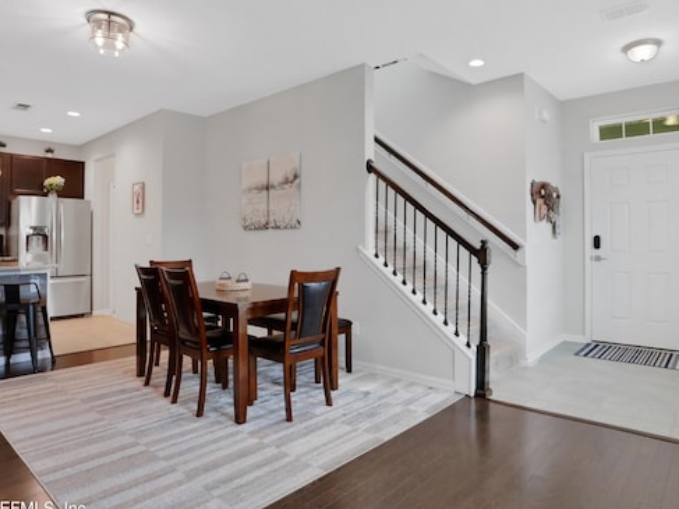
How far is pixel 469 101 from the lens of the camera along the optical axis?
4758 mm

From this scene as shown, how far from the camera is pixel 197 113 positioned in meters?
6.08

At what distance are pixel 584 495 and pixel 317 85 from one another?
4.08 m

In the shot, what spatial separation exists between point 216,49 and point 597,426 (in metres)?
4.08

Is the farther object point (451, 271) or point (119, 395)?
point (451, 271)

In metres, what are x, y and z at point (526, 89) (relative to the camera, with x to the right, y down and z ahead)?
(1.84, -1.62, 4.36)

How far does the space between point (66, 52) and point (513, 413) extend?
461cm

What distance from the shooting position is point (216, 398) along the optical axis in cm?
356

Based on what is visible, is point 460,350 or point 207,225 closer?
point 460,350

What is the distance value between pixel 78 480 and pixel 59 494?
0.12 m

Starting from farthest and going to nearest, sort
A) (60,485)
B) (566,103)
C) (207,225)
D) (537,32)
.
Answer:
(207,225), (566,103), (537,32), (60,485)

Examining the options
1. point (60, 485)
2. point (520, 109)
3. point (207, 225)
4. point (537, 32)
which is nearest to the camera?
point (60, 485)

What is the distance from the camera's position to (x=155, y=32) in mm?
3719

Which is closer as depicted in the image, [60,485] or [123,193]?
[60,485]

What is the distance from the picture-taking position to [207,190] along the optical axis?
6211 millimetres

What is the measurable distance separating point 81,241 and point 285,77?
15.2ft

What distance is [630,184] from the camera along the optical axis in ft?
15.6

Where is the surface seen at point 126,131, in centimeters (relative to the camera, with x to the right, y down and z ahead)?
(-292, -170, 661)

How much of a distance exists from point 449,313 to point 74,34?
13.0 feet

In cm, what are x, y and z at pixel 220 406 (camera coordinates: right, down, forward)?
(-82, 106, 338)

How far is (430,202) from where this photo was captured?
5190 mm

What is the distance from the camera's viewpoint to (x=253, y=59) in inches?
167

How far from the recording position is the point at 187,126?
6.08 m
